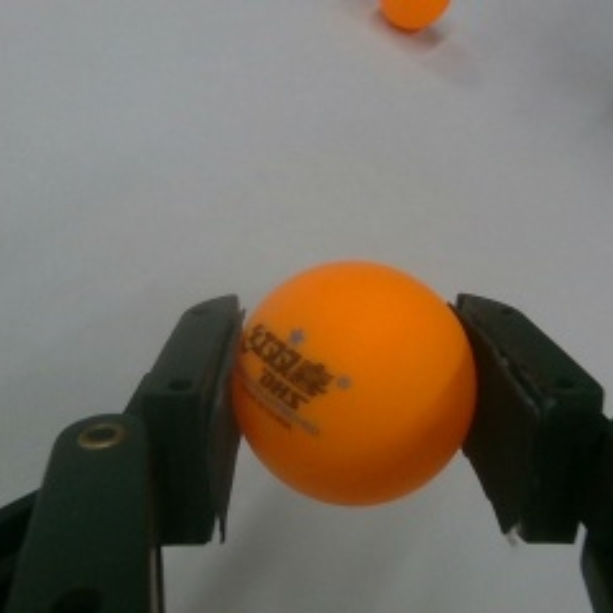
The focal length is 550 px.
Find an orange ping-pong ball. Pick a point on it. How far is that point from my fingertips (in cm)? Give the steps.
Where the fingertips would meet: pixel (344, 338), depth ≈ 11.2 cm
Orange ping-pong ball: pixel (351, 381), depth ≈ 7.8 cm
Ahead = object depth - fingertip depth = 7.8 - 11.2 = -3.4 cm
Right of the fingertips ≈ -0.2 cm
Down from the fingertips ≈ 0.4 cm
Distance = √(ahead² + right² + down²) = √((-3.4)² + (-0.2)² + 0.4²) = 3.4 cm
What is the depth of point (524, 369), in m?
0.075
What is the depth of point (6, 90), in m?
0.205
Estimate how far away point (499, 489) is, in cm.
8.1
